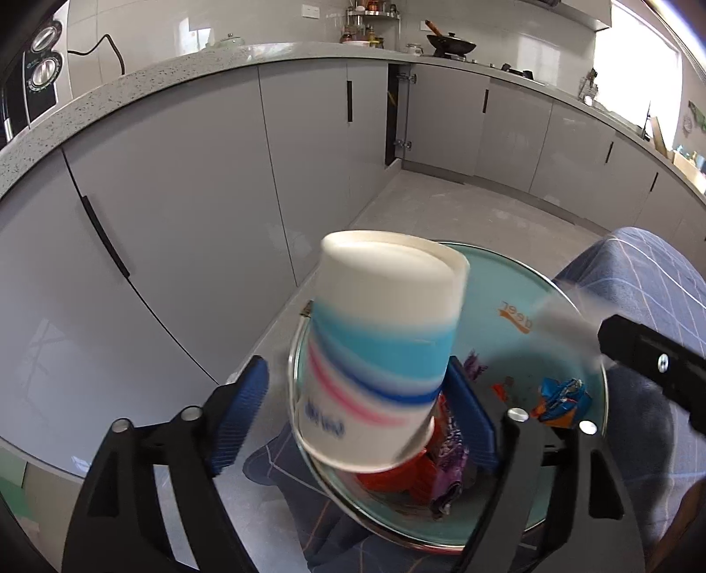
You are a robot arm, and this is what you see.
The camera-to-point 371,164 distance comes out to 1086mm.
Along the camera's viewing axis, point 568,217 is 1305mm out.
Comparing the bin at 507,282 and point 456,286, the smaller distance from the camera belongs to point 456,286.
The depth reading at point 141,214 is 305mm.
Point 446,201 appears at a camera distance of 1397mm.
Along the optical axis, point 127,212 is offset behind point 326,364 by 190mm.
